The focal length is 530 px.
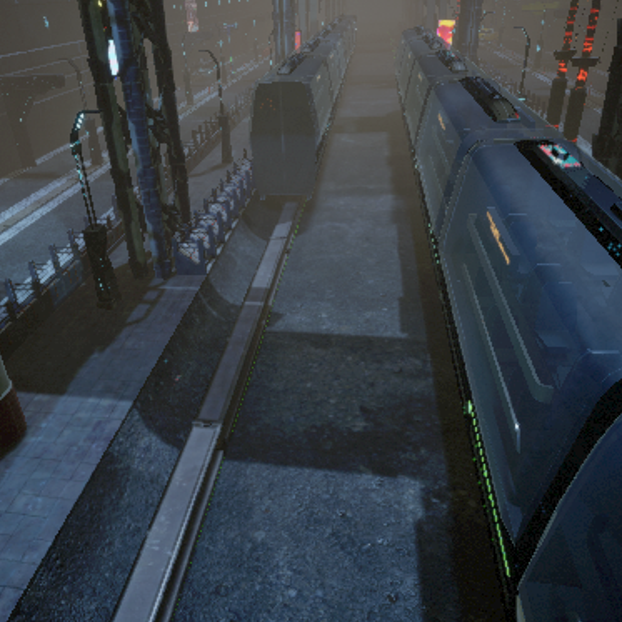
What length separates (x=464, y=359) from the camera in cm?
1036

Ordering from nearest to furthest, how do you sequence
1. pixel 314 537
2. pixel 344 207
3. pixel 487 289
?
pixel 314 537
pixel 487 289
pixel 344 207

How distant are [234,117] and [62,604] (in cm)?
3173

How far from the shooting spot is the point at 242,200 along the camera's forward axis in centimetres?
2182

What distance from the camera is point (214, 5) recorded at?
64049 mm

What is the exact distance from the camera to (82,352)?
1345cm

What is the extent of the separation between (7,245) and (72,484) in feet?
43.4

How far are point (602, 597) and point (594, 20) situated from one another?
2024 centimetres

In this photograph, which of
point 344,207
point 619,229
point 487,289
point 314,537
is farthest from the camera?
point 344,207

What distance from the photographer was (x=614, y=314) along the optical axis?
8.70 meters

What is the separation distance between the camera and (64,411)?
11.6 meters

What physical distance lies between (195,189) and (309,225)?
586 cm

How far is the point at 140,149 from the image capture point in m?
14.5

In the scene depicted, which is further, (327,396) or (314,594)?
(327,396)

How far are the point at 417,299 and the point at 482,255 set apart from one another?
25.1ft

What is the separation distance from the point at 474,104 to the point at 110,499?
17.0 m

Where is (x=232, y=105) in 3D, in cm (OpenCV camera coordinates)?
(-649, -1682, 4204)

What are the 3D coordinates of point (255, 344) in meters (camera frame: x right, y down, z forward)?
(-1.63, 0.91, 15.22)

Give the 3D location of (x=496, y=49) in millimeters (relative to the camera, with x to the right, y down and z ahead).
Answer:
(22294, -32125, 65508)

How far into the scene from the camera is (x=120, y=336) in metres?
14.1

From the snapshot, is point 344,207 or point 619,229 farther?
point 344,207

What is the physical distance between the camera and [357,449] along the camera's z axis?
40.0 ft

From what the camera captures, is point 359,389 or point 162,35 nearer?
point 359,389
